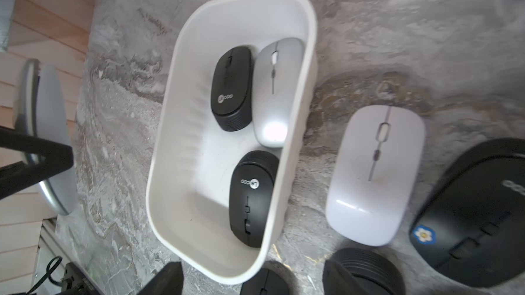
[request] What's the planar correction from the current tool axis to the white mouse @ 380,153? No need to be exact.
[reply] 10 centimeters to the right, then 2 centimeters up.
